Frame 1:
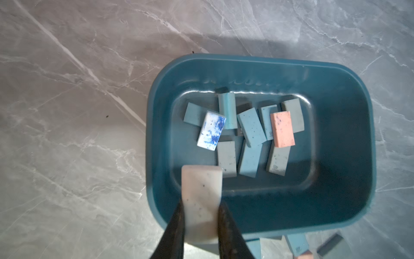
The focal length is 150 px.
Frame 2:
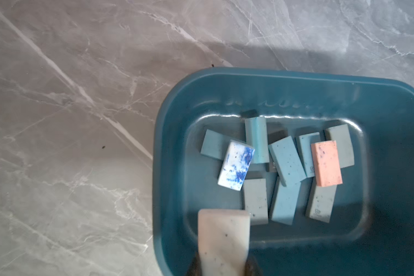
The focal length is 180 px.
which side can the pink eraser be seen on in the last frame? Right
